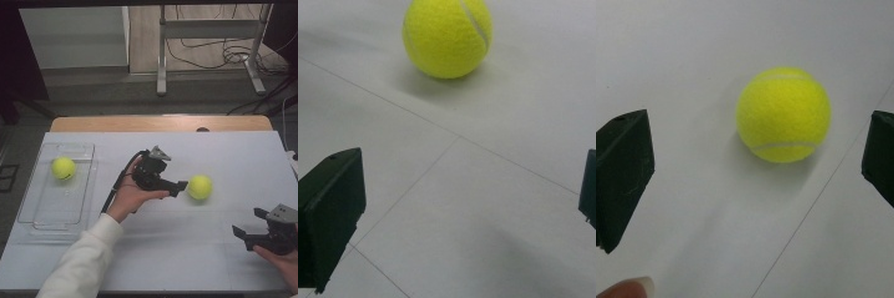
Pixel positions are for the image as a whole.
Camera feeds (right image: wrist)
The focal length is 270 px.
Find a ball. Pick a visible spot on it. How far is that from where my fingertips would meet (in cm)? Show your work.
Where the fingertips would meet: pixel (752, 137), depth ≈ 10.8 cm
Ball: pixel (783, 114), depth ≈ 16.4 cm
Ahead = object depth - fingertip depth = 16.4 - 10.8 = 5.6 cm
Right of the fingertips ≈ 2.1 cm
Down from the fingertips ≈ -1.6 cm
Straight-line distance = sqrt(ahead^2 + right^2 + down^2) = sqrt(5.6^2 + 2.1^2 + (-1.6)^2) = 6.2 cm
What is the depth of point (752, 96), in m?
0.175
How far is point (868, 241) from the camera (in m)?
0.194
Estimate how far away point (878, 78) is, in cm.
27.9
